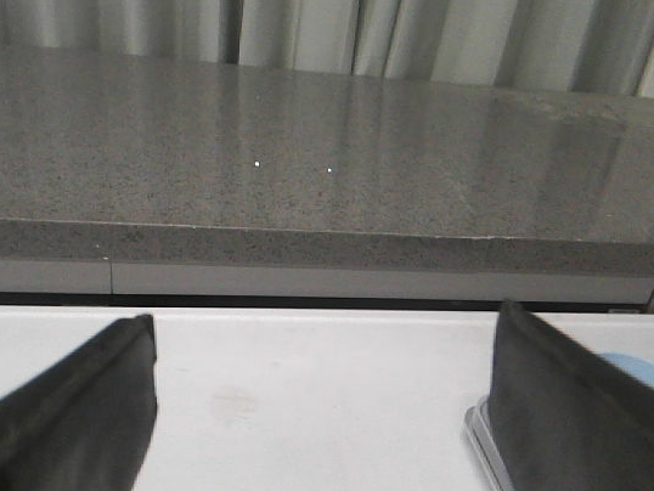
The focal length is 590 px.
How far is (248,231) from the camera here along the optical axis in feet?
1.856

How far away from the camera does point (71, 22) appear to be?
3.450ft

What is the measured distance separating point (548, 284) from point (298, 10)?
0.700 metres

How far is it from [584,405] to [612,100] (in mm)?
1264

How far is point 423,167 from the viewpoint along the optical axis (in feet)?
2.467

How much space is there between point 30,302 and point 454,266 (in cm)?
42.2

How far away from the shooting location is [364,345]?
0.586m

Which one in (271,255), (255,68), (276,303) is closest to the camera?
(271,255)

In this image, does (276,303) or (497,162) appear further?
(497,162)

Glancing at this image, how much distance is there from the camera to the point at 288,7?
3.585 ft

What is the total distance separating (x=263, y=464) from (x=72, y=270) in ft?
0.888

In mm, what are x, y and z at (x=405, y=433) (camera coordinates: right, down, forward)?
(64, 152, 496)

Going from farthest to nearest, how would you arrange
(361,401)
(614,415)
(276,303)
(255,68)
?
(255,68) > (276,303) > (361,401) > (614,415)

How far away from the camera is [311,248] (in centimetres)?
58.3

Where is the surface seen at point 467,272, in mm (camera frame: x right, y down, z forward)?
(148, 29, 633)

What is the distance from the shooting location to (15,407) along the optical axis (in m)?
0.076

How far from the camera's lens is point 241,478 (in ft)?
1.453

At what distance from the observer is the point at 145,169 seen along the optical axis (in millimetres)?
652

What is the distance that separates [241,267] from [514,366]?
0.506 meters

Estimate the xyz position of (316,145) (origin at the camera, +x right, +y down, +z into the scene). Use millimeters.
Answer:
(-14, -132, 779)

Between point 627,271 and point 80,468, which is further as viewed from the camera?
point 627,271

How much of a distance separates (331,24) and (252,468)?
2.808 ft

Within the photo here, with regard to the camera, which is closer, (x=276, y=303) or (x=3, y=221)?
(x=3, y=221)
